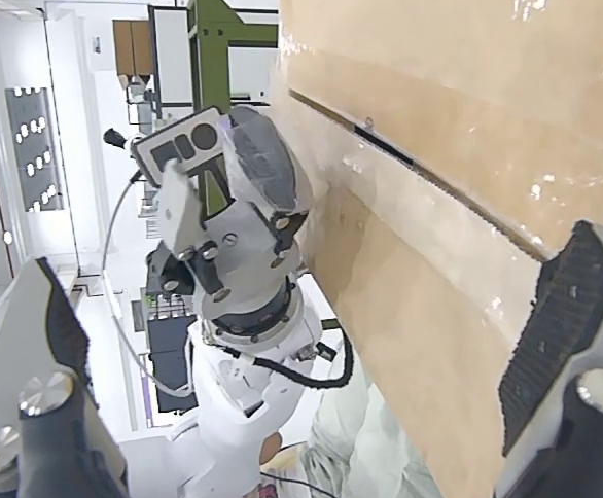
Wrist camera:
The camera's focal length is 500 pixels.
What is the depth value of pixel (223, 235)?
27.1cm

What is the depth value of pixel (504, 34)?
11.5cm

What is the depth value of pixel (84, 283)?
671.2cm

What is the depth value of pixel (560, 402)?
7.2cm

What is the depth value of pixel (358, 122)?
22.1cm

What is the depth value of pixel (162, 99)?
176.1cm

